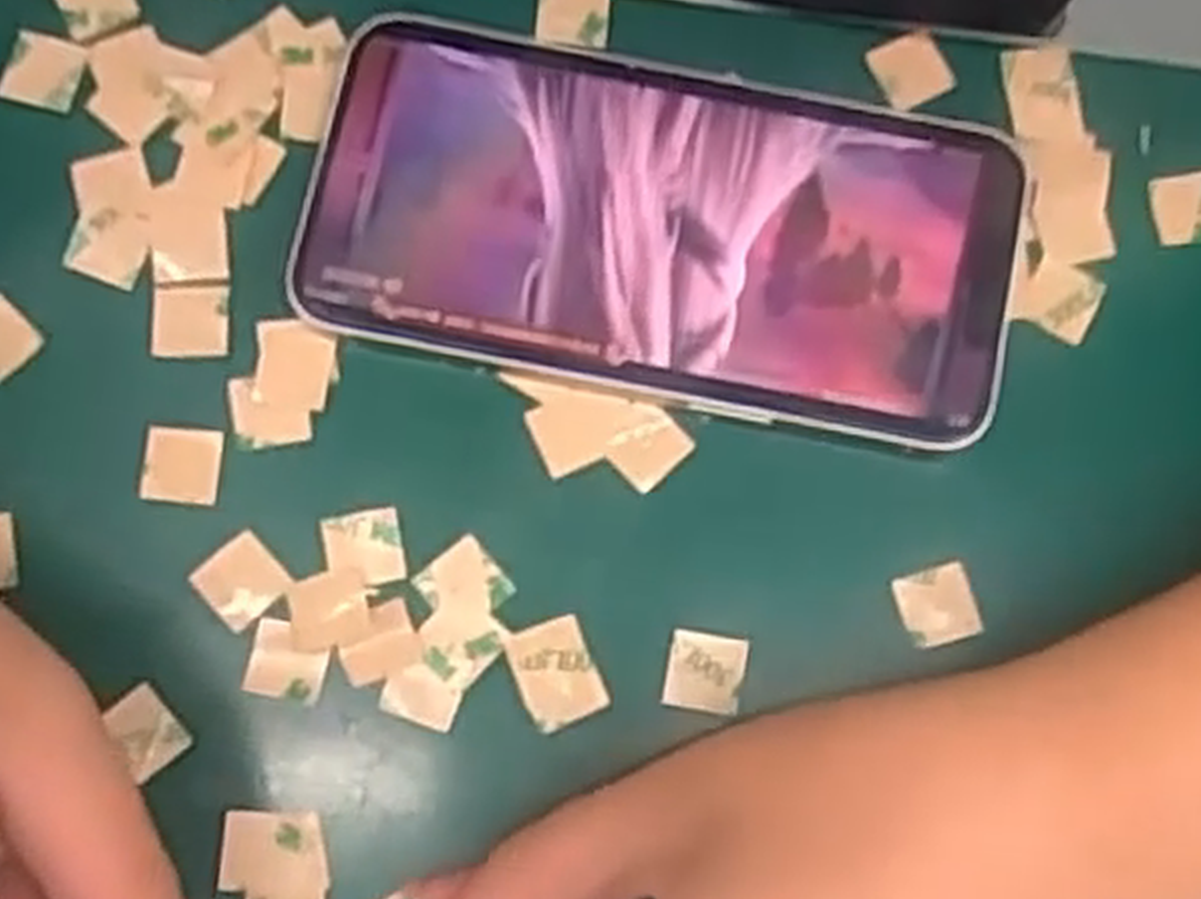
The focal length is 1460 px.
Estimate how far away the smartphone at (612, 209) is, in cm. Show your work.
Edge pixels: (315, 163), (1011, 297)
Actual size parallel to the image plane ≈ 14.8 cm
Size in the image = √((1011 - 315)² + (297 - 163)²) = 709 px
Depth = focal length · actual size / size in the image = 1460 · 14.8 / 709 = 30.5 cm
